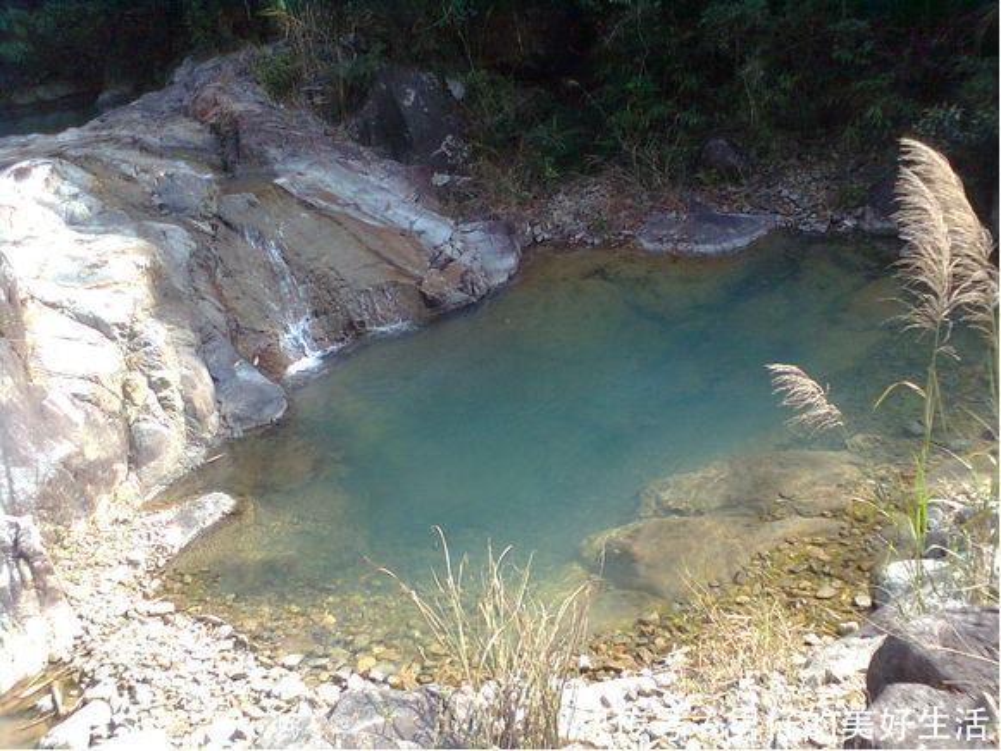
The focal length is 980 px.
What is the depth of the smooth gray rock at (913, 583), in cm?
287.1
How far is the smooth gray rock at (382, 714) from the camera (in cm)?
297.7
